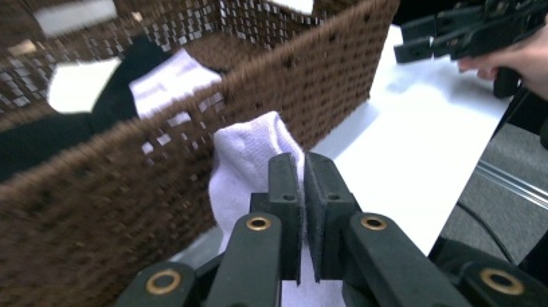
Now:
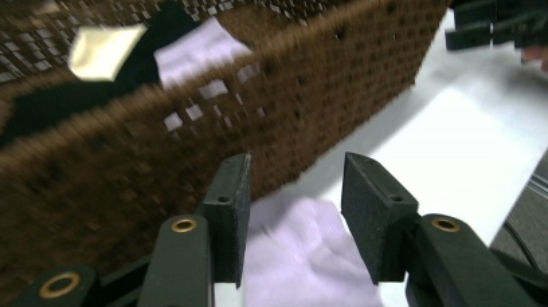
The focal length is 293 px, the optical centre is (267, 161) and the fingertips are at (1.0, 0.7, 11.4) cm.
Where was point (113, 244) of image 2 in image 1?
[99, 259]
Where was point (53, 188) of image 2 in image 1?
[45, 211]
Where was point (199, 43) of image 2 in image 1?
[171, 73]
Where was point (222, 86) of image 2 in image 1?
[186, 116]
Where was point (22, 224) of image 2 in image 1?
[20, 244]
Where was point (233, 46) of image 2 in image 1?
[201, 75]
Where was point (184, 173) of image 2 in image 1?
[159, 192]
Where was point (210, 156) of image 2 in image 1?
[181, 176]
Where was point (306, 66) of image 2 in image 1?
[260, 92]
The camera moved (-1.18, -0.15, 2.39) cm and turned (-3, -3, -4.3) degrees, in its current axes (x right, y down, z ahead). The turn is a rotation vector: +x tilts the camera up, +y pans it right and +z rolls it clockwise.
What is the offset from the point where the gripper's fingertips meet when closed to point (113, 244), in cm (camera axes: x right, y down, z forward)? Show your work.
Match in image 1: (99, 259)
Lens distortion: small
With the camera's turn undone = (99, 259) rotated by (3, 3, 4.3) degrees = (115, 228)
Parallax in y = 228 - 244 = -16 px
Pixels from centre = 228 - 161 = 67 px
Depth = (focal length × move down - pixels from centre × move ahead) / parallax = (293 × (-0.15) - 67 × 2.39) / (-16) = (-43.95 - 160.13) / (-16) = -204.08 / (-16) = 12.8 cm
Right of the camera = (x - centre x) × depth / focal length = (113 - 267) × 12.8 / 293 = -6.7 cm
Down from the camera = (y - centre y) × depth / focal length = (244 - 161) × 12.8 / 293 = 3.6 cm
From the fingertips = (right, down, depth) - fingertips = (-6.7, 3.6, 12.8) - (1.0, 0.7, 11.4) = (-7.7, 2.9, 1.4) cm
Between the fingers? no
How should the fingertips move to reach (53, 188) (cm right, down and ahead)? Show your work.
Match in image 1: (45, 211)
Lens distortion: small
With the camera's turn undone = (45, 211) rotated by (3, 3, 4.3) degrees = (67, 178)
Parallax in x = 67 - 53 = 14 px
Pixels from centre = 67 - 267 = -200 px
Depth = (focal length × move right - pixels from centre × move ahead) / parallax = (293 × (-1.18) - (-200) × 2.39) / 14 = (-345.74 - (-478)) / 14 = 132.26 / 14 = 9.4 cm
Right of the camera = (x - centre x) × depth / focal length = (53 - 267) × 9.4 / 293 = -6.9 cm
Down from the camera = (y - centre y) × depth / focal length = (188 - 161) × 9.4 / 293 = 0.9 cm
From the fingertips = (right, down, depth) - fingertips = (-6.9, 0.9, 9.4) - (1.0, 0.7, 11.4) = (-7.9, 0.2, -2.0) cm
Between the fingers? no
